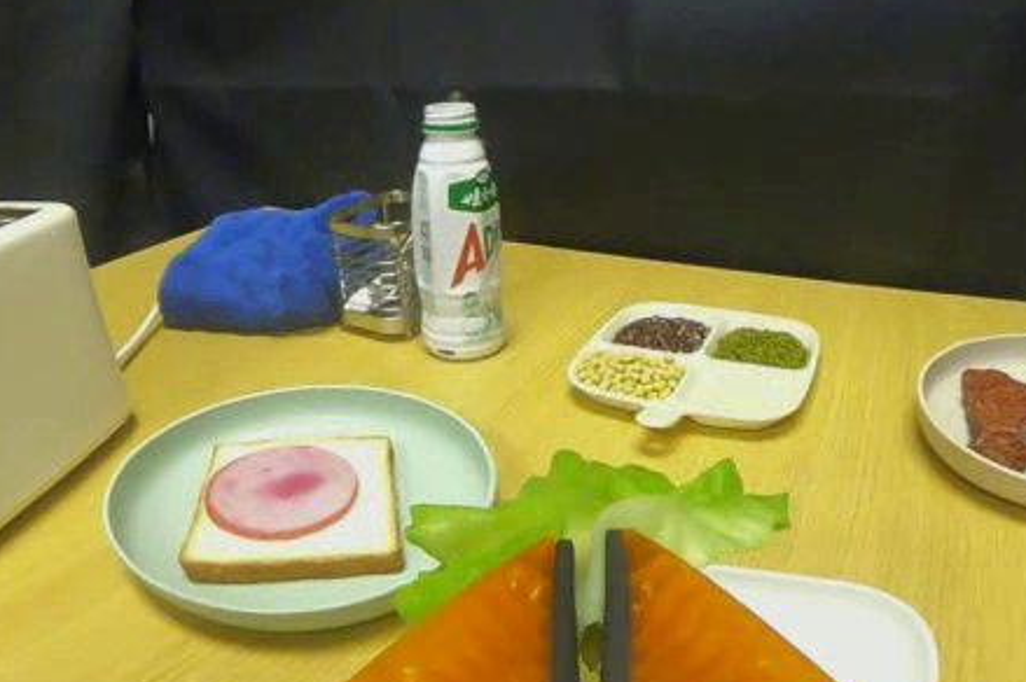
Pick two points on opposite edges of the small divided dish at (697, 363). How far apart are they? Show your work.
True size ≈ 16.5 cm
Edges: (575, 355), (812, 382)
Size in pixels = √((812 − 575)² + (382 − 355)²) = 239 px
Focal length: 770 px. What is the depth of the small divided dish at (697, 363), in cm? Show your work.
Depth = focal length × true size ÷ size in pixels = 770 × 16.5 ÷ 239 = 53.2 cm
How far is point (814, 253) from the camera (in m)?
0.69
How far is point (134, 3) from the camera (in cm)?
103.8
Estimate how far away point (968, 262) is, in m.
0.63
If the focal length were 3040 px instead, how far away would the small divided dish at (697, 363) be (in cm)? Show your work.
Depth = focal length × true size ÷ size in pixels = 3040 × 16.5 ÷ 239 = 209.9 cm
